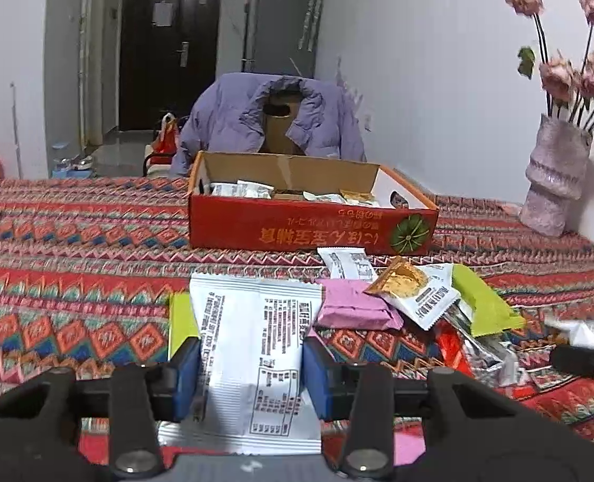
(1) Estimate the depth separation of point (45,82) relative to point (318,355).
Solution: Approx. 2045 mm.
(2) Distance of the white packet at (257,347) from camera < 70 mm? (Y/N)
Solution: N.
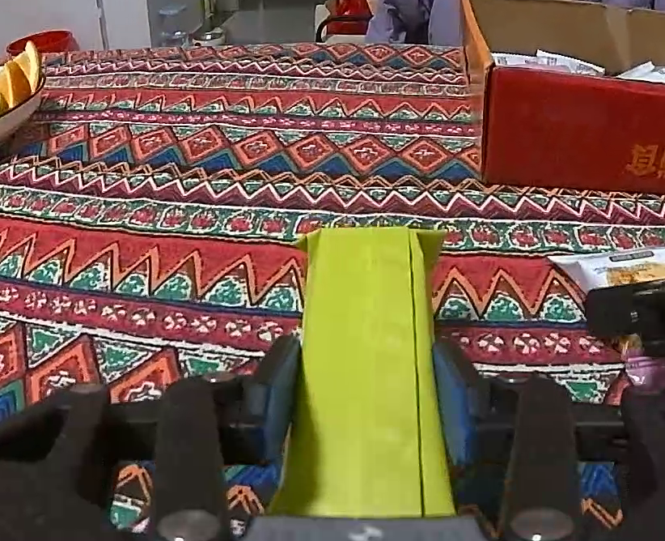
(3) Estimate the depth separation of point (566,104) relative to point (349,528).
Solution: Approx. 234 mm.
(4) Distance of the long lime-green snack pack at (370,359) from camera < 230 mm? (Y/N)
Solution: Y.
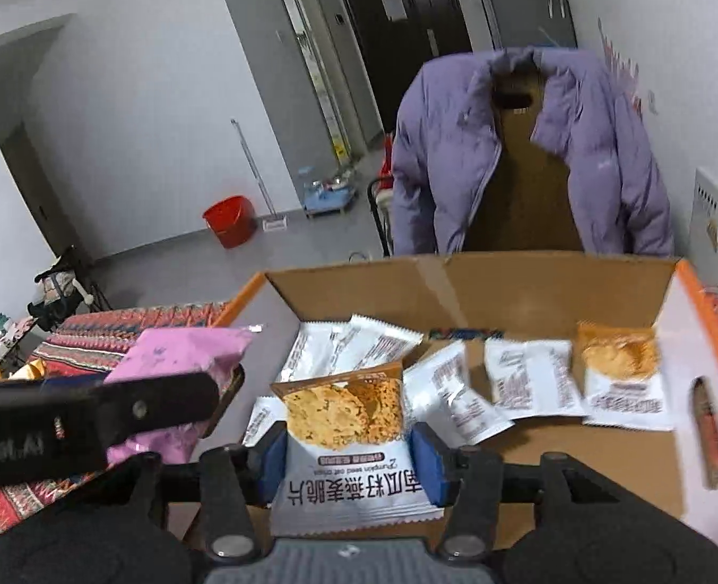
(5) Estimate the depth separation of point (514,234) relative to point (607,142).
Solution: Approx. 224 mm.
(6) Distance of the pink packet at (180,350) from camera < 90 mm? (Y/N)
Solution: N.
